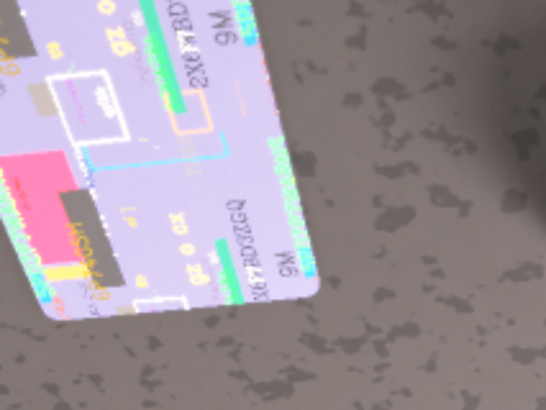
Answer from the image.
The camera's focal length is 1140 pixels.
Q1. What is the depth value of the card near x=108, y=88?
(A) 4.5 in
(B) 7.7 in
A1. B

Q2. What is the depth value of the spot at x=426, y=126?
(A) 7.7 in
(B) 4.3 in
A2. A

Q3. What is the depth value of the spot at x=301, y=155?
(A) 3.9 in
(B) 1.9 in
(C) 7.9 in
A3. C

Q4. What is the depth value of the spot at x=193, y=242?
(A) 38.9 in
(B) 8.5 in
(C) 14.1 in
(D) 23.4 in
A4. B

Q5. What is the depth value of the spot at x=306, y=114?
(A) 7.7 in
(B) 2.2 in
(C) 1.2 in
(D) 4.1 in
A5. A

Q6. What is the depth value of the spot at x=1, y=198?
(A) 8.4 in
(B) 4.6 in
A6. A

